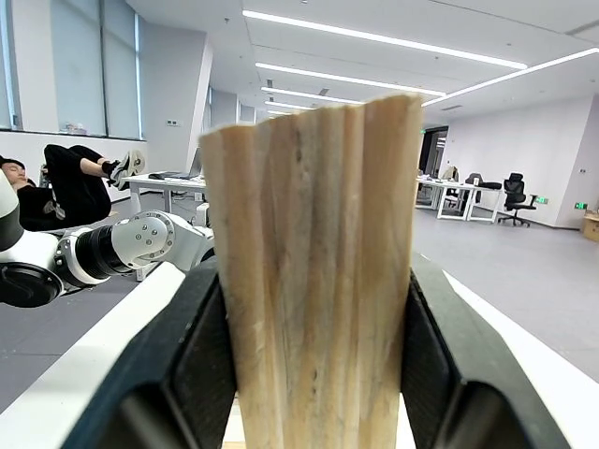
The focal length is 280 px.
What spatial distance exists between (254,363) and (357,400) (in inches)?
1.15

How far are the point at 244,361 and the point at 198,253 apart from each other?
249mm

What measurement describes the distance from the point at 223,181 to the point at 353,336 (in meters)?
0.048

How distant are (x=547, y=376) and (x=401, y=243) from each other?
20.41 inches

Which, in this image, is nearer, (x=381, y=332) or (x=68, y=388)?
(x=381, y=332)

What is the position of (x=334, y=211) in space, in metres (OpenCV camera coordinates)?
(0.005, -0.006, 0.064)

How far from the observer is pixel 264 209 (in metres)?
0.065

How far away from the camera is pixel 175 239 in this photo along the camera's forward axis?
12.01 inches

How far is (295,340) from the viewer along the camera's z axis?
7.2 cm

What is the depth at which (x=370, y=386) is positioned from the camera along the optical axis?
7.4 cm

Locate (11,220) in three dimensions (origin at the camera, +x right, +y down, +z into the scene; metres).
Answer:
(-0.290, -0.017, 0.272)

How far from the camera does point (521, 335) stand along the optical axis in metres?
0.518

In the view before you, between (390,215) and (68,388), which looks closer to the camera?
(390,215)

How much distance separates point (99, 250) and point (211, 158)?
329 millimetres

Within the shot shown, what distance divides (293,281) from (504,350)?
0.148 feet

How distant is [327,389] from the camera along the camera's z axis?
0.075 m

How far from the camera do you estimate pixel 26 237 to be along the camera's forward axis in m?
0.303

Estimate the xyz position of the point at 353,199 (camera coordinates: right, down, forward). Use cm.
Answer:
(0.9, -0.8, 6.3)

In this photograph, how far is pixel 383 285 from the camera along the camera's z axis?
2.64 inches

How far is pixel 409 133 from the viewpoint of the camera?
61 millimetres

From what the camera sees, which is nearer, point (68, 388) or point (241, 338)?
point (241, 338)
